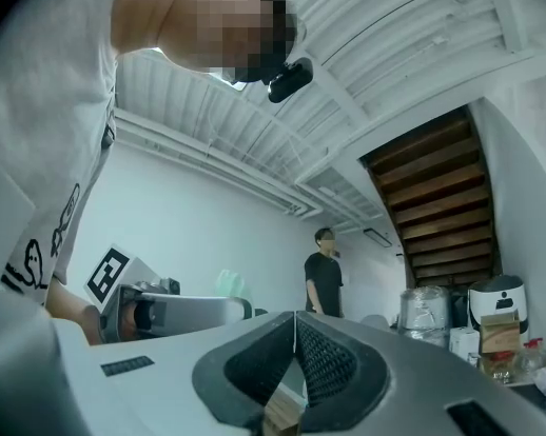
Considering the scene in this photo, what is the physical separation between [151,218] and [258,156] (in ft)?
4.99

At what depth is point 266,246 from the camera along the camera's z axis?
227.5cm

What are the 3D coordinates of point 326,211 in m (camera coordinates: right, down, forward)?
(1.007, -0.141, 2.929)

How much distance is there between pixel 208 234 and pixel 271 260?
3.070 feet

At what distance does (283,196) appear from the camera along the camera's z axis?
2.30 m

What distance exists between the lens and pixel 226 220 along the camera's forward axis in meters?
2.11

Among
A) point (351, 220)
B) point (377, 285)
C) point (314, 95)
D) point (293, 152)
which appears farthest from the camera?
point (377, 285)

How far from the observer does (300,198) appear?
2267 millimetres

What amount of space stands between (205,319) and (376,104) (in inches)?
73.78

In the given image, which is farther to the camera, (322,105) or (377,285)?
(377,285)

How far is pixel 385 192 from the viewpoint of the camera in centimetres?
171.9

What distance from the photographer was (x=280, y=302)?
208.6 centimetres

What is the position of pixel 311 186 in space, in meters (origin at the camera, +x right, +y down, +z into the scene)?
(0.535, -0.445, 2.198)

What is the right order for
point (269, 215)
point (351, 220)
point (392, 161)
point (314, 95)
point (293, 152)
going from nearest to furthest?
point (314, 95) < point (392, 161) < point (293, 152) < point (269, 215) < point (351, 220)

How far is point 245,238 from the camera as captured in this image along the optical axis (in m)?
2.16

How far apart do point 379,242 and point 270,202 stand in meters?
2.71

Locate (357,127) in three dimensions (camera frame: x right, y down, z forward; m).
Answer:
(0.802, -0.905, 1.342)

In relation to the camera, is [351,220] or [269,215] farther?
[351,220]

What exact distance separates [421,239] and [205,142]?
3193 millimetres

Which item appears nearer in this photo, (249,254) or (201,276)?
(201,276)

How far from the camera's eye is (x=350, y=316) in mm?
2611

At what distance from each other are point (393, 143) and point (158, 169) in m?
2.78

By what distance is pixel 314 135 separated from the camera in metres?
1.68
